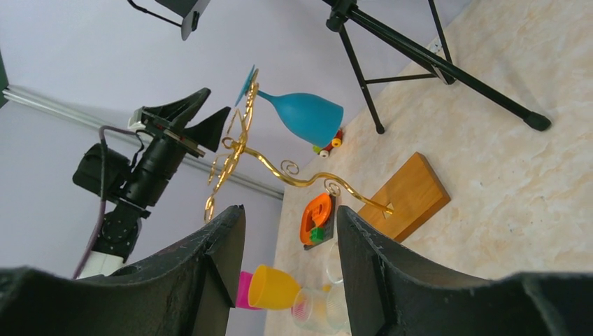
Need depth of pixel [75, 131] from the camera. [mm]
Approximately 956 mm.
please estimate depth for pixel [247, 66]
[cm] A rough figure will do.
Depth: 79 cm.
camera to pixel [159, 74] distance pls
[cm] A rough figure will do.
Approximately 83 cm.
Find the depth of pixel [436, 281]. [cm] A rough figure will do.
Around 6 cm.
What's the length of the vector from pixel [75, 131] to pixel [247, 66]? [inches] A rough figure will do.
approx 24 in
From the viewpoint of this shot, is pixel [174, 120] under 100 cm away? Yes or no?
Yes
